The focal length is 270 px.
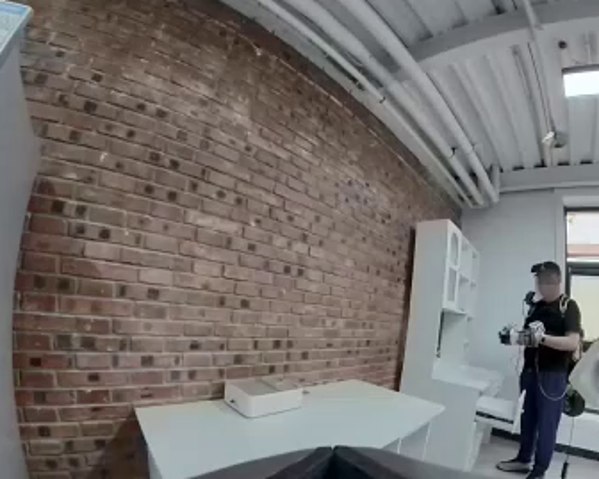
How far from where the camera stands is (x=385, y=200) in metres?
1.896

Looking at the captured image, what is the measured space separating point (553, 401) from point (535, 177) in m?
2.497

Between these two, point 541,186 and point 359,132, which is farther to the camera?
point 541,186

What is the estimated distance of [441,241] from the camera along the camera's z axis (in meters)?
1.847

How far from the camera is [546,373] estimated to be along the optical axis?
119.1 centimetres

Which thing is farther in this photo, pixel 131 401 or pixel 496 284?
pixel 496 284

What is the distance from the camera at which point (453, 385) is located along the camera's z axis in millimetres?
1419

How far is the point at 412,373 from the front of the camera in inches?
65.47

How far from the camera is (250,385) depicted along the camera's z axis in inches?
36.69

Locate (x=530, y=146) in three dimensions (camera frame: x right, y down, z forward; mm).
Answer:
(2279, -1118, 2253)

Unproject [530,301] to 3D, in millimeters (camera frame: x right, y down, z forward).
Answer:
(1704, 361, 1537)

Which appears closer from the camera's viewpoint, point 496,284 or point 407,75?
point 407,75

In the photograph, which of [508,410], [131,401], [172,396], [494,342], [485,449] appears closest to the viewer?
[131,401]

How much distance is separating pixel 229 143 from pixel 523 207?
314.1cm

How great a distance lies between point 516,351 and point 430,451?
1579 mm

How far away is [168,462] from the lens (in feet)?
1.582

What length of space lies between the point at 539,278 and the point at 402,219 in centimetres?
110.7

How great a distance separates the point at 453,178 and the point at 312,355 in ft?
7.339

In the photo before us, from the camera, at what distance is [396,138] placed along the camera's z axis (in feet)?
6.937

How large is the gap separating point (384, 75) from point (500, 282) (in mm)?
2369

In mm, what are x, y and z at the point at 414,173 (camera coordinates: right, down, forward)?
(965, -605, 2255)

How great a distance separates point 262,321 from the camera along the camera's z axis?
1.145 meters

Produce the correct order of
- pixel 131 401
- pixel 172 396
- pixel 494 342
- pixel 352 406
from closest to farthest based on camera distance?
pixel 131 401, pixel 172 396, pixel 352 406, pixel 494 342
